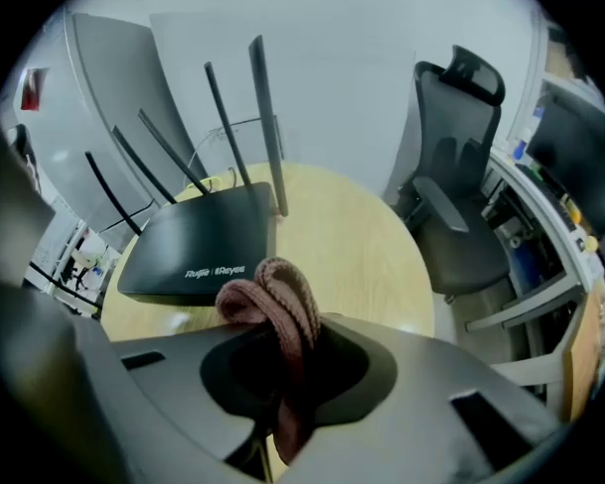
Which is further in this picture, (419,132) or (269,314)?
(419,132)

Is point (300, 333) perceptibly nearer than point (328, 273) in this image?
Yes

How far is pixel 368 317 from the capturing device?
138 mm

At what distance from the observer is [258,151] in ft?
1.742

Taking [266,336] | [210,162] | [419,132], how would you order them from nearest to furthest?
[266,336] → [419,132] → [210,162]

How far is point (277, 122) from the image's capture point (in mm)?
451

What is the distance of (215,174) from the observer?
2.064 feet

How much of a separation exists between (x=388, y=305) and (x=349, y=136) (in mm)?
596

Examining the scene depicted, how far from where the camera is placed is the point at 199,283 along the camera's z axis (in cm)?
12.5

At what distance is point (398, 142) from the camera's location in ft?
1.564

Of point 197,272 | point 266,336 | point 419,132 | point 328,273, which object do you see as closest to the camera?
point 266,336

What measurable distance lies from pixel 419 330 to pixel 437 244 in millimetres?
364

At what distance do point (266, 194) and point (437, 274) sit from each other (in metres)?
0.526

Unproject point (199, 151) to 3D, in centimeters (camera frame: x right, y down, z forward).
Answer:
(-46.4, -40.5, 52.4)

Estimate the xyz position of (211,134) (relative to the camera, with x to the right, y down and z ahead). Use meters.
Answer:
(-0.372, -0.436, 0.467)

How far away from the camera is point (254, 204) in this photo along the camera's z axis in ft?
0.590

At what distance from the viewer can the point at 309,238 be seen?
197 mm

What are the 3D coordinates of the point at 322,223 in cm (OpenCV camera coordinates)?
(2.8, -2.6, 20.9)

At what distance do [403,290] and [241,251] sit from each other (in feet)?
0.594

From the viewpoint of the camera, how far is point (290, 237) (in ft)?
0.658

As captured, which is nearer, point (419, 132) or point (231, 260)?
point (231, 260)

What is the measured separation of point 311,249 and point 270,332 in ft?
0.400

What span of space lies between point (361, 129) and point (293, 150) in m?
0.277
